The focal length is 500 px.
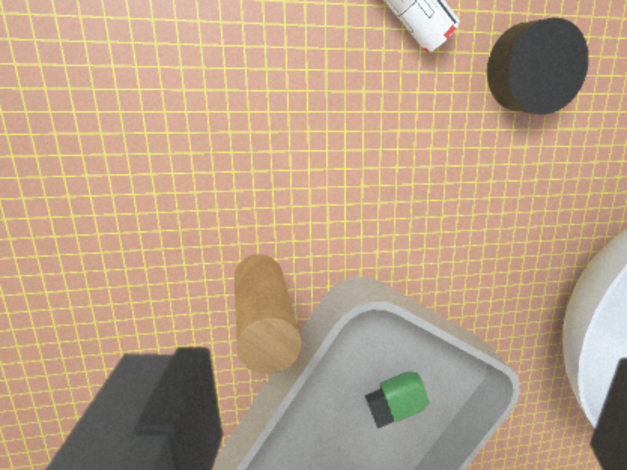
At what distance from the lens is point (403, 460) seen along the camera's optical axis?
0.34m

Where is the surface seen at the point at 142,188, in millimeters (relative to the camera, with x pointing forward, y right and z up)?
(263, -85, 22)

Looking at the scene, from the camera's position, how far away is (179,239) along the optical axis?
0.896 ft

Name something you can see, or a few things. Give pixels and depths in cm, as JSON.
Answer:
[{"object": "plug", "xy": [397, 398], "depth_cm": 30.2}, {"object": "tray", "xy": [336, 443], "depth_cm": 32.6}, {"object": "cap", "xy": [539, 66], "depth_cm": 25.0}, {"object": "cylinder", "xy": [263, 317], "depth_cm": 20.7}]

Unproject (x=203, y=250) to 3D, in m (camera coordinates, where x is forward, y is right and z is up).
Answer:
(0.277, -0.059, -0.009)

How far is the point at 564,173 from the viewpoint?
0.30 meters

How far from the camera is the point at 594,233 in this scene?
0.31 meters

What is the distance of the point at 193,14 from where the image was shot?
9.61 inches

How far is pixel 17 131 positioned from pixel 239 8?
0.383 ft

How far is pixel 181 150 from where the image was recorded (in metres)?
0.26

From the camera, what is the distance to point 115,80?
0.25 m

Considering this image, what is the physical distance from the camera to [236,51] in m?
0.25

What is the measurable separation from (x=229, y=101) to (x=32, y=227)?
115mm
